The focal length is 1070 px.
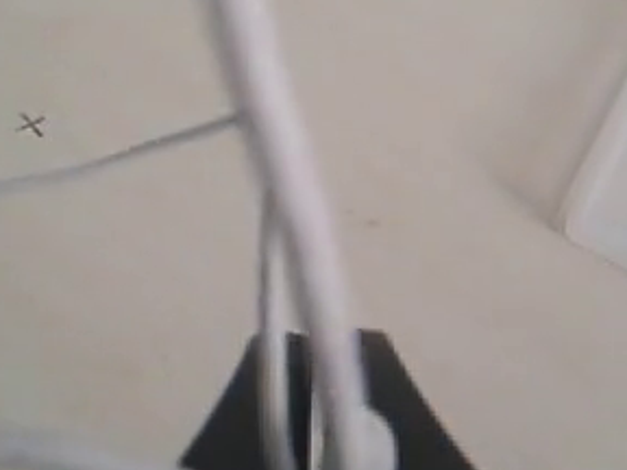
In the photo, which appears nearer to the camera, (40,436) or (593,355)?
(40,436)

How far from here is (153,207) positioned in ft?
1.07

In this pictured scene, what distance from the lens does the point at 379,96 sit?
34.5cm

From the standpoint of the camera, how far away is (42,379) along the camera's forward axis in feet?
1.01

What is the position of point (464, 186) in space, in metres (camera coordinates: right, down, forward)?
(0.048, -0.016, 0.339)

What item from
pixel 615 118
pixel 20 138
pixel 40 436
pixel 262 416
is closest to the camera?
pixel 262 416

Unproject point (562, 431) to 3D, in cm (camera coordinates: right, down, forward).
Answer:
(7.2, 5.6, 32.1)

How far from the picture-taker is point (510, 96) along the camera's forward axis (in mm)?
351

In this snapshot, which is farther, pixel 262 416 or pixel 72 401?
pixel 72 401

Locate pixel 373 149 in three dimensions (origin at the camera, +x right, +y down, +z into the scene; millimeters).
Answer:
(19, -27, 339)

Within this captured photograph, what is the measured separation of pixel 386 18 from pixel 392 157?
1.97 inches

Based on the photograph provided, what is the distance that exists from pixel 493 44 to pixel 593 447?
13.1 cm

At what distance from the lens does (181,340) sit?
31.5 cm

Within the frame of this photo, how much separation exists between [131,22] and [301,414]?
0.26 m

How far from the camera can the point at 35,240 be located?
1.046 feet

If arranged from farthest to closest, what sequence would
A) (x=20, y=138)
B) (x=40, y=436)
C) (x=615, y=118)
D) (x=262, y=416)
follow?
(x=615, y=118), (x=20, y=138), (x=40, y=436), (x=262, y=416)

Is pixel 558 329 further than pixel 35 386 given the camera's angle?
Yes

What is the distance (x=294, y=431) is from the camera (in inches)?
3.81

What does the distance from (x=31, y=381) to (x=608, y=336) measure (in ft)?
0.56

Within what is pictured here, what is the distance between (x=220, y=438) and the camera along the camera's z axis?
0.309 ft

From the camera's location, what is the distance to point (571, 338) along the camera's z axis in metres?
0.33

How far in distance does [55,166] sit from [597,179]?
17.1 centimetres

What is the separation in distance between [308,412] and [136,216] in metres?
0.23
